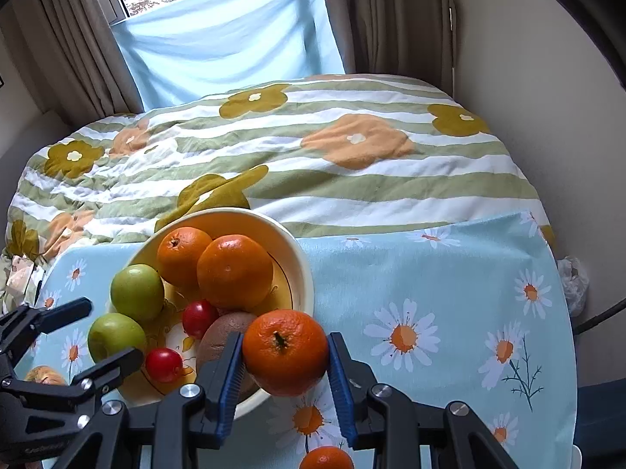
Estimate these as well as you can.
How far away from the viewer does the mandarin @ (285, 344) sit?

Seen from the camera, the mandarin @ (285, 344) lies at a depth of 10.1 centimeters.

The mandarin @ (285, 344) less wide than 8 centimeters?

yep

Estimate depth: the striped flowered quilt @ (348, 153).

From where the picture was taken, the striped flowered quilt @ (348, 153) is about 57.1 centimeters away.

